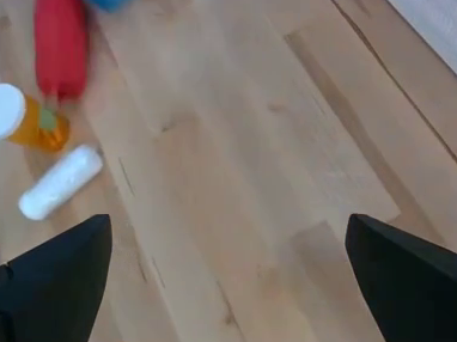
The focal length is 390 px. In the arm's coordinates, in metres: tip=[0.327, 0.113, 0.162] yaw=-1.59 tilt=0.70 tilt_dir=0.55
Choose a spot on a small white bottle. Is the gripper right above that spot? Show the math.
Small white bottle: at (78, 166)
Spot straight below the gripper: (323, 247)
Error right in the picture: about -0.187 m
Error up in the picture: about 0.066 m
Picture right, in the arm's axes = (cos(yaw), sin(yaw)) = (cos(-1.59), sin(-1.59)) = (-0.019, -1.000)
Picture up, in the arm's axes = (-sin(yaw), cos(yaw)) = (1.000, -0.019)
Move = error right * picture right + error up * picture up = -0.187 * (-0.019, -1.000) + 0.066 * (1.000, -0.019) = (0.070, 0.186) m
New position = tip + move = (0.327, 0.113) + (0.070, 0.186) = (0.397, 0.299) m
Length of the move = sqrt(0.070^2 + 0.186^2) = 0.199 m
Lined up (within 0.02 m)? 0.199 >= 0.02, so no
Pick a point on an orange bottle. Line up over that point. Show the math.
Orange bottle: at (14, 118)
Spot straight below the gripper: (323, 247)
Error right in the picture: about -0.215 m
Error up in the picture: about 0.098 m
Picture right, in the arm's axes = (cos(yaw), sin(yaw)) = (cos(-1.59), sin(-1.59)) = (-0.019, -1.000)
Picture up, in the arm's axes = (-sin(yaw), cos(yaw)) = (1.000, -0.019)
Move = error right * picture right + error up * picture up = -0.215 * (-0.019, -1.000) + 0.098 * (1.000, -0.019) = (0.102, 0.213) m
New position = tip + move = (0.327, 0.113) + (0.102, 0.213) = (0.429, 0.326) m
Length of the move = sqrt(0.102^2 + 0.213^2) = 0.236 m
Lined up already (within 0.02 m)? 0.236 >= 0.02, so no
